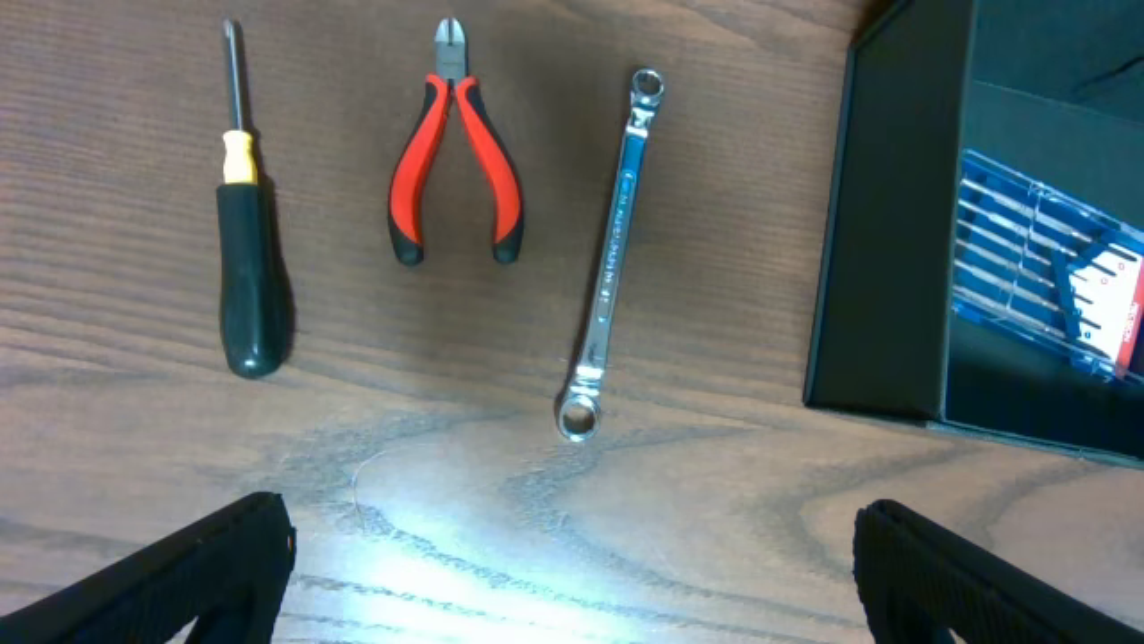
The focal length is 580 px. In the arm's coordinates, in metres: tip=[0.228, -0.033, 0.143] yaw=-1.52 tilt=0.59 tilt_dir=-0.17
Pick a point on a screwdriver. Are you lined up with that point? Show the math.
Screwdriver: at (256, 297)
Spot straight below the gripper: (520, 443)
Offset right in the image ≈ -0.103 m
Offset up in the image ≈ 0.056 m
Image right, in the arm's axes = (cos(yaw), sin(yaw)) = (cos(-1.52), sin(-1.52)) = (0.051, -0.999)
Image up, in the arm's axes = (-sin(yaw), cos(yaw)) = (0.999, 0.051)
Move = offset right * image right + offset up * image up = -0.103 * (0.051, -0.999) + 0.056 * (0.999, 0.051) = (0.051, 0.106) m
Goal = tip + move = (0.228, -0.033) + (0.051, 0.106) = (0.279, 0.073) m
Length of the move = sqrt(0.051^2 + 0.106^2) = 0.118 m
Lined up (within 0.02 m)? 0.118 >= 0.02, so no
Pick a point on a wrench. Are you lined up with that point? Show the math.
Wrench: at (578, 403)
Spot straight below the gripper: (520, 443)
Offset right in the image ≈ 0.023 m
Offset up in the image ≈ 0.018 m
Image right, in the arm's axes = (cos(yaw), sin(yaw)) = (cos(-1.52), sin(-1.52)) = (0.051, -0.999)
Image up, in the arm's axes = (-sin(yaw), cos(yaw)) = (0.999, 0.051)
Move = offset right * image right + offset up * image up = 0.023 * (0.051, -0.999) + 0.018 * (0.999, 0.051) = (0.019, -0.022) m
Goal = tip + move = (0.228, -0.033) + (0.019, -0.022) = (0.247, -0.055) m
Length of the move = sqrt(0.019^2 + (-0.022)^2) = 0.029 m
Lined up (within 0.02 m)? 0.029 >= 0.02, so no
